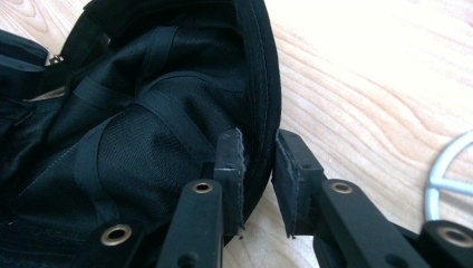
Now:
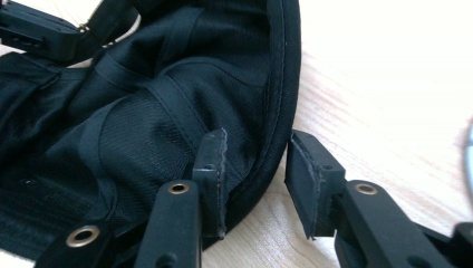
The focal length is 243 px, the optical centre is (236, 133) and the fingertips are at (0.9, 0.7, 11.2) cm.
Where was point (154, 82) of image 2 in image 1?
[143, 97]
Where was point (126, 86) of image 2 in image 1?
[110, 107]
